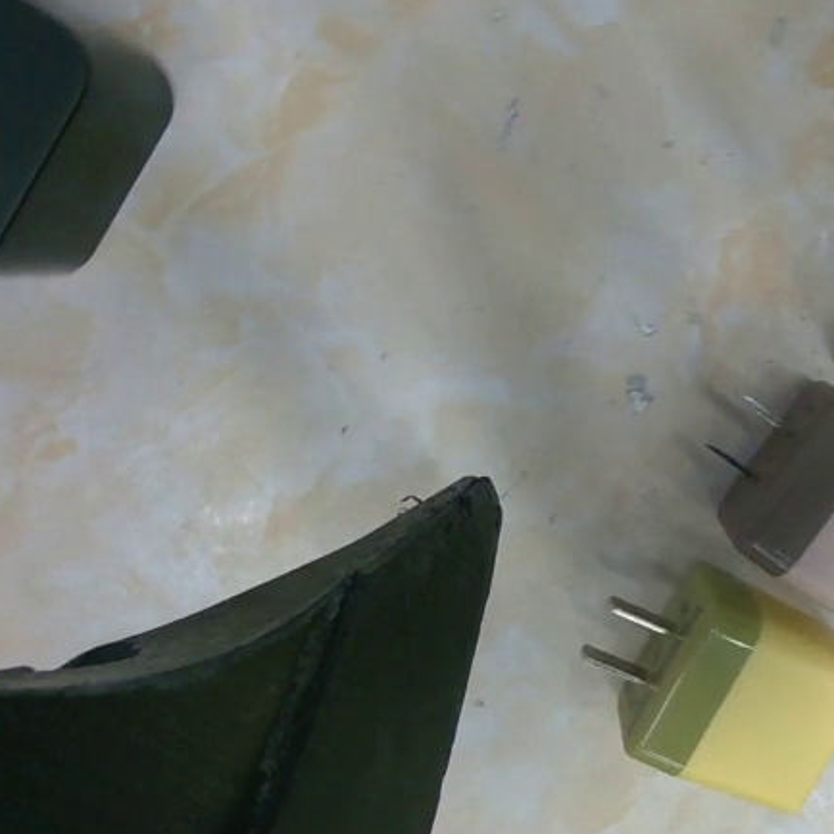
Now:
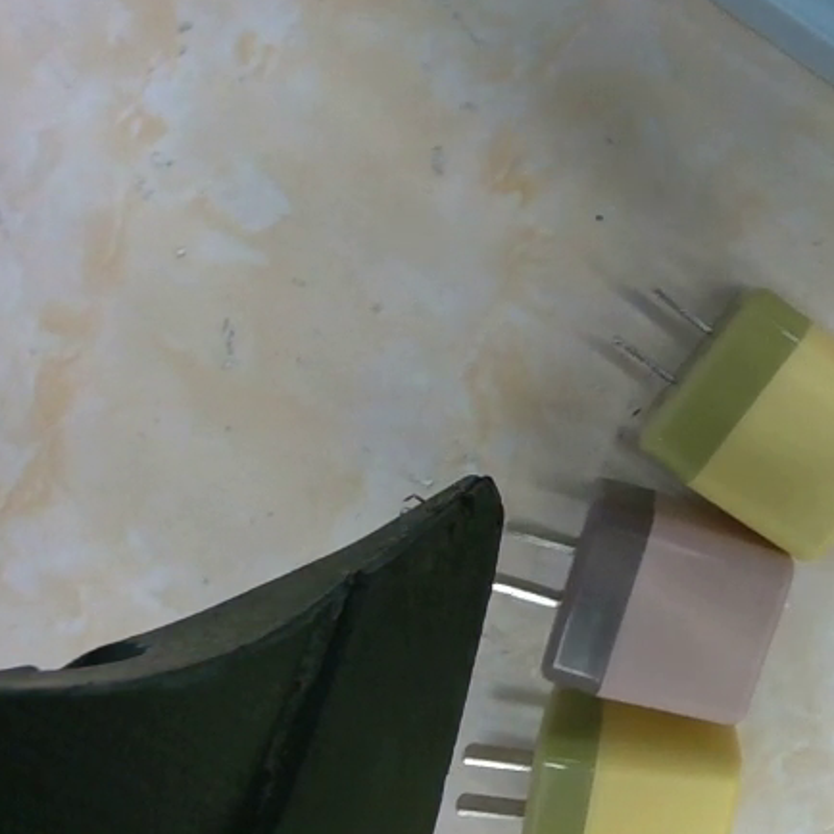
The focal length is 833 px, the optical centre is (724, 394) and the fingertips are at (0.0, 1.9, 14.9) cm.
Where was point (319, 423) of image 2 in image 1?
[568, 235]
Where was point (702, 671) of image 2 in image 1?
out of view
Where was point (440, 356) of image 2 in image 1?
[710, 213]
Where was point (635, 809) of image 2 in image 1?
[773, 696]
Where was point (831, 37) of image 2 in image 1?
out of view
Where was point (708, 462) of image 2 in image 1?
out of view
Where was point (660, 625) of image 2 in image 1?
out of view
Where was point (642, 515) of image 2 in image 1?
out of view
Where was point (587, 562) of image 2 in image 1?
[806, 454]
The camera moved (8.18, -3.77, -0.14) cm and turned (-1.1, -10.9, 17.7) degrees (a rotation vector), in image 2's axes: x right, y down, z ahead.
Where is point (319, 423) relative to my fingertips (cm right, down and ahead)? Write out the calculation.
Same point in image 1: (568, 235)
Lens distortion: small
Without the rotation = (568, 235) rotated by (1.1, 10.9, -17.7) degrees = (683, 252)
Shift in x = 683 - 319 = 364 px
Pixels from centre = 683 - 724 = -41 px
Depth = (focal length * move right - pixels from centre * move ahead) / shift = (833 * 8.18 - (-41) * (-0.14)) / 364 = (6813.94 - 5.74) / 364 = 6808.2 / 364 = 18.7 cm
Right of the camera = (x - centre x) * depth / focal length = (319 - 724) * 18.7 / 833 = -9.1 cm
Down from the camera = (y - centre y) * depth / focal length = (423 - 394) * 18.7 / 833 = 0.7 cm
Offset = (right, down, depth) - fingertips = (-9.1, 0.7, 18.7) - (0.0, 1.9, 14.9) = (-9.1, -1.2, 3.8) cm
Between the fingers? no
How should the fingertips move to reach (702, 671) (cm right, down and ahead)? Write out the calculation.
Same point in image 1: out of view, so can't triangulate
Estimated depth: about 17.3 cm
Right of the camera = (x - centre x) * depth / focal length = (702 - 724) * 17.3 / 833 = -0.5 cm
Down from the camera = (y - centre y) * depth / focal length = (671 - 394) * 17.3 / 833 = 5.8 cm
Offset = (right, down, depth) - fingertips = (-0.5, 5.8, 17.3) - (0.0, 1.9, 14.9) = (-0.5, 3.9, 2.4) cm
Between the fingers? no
